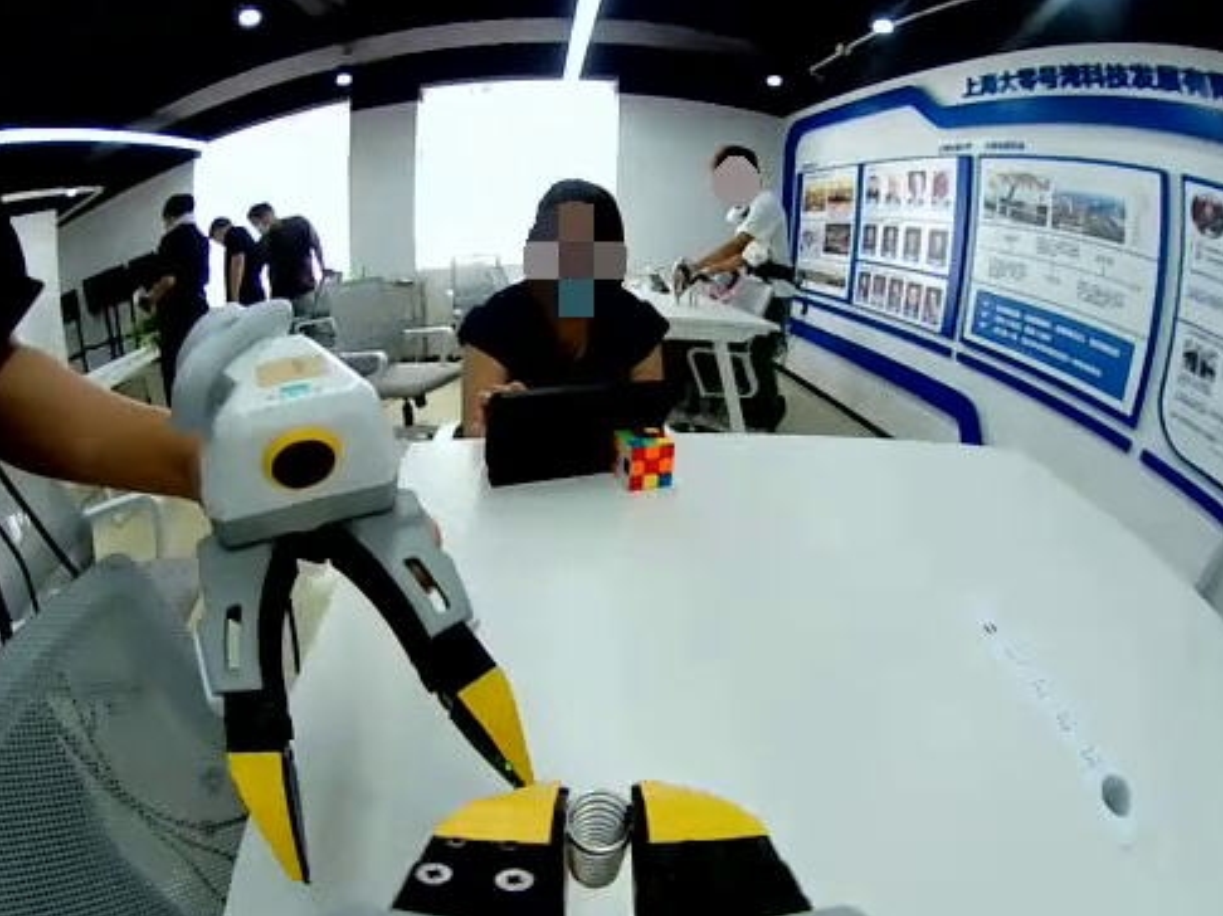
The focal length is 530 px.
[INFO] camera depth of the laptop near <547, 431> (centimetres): 59.3
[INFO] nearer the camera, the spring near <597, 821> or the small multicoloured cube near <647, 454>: spring
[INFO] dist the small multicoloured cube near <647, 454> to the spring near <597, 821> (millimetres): 514
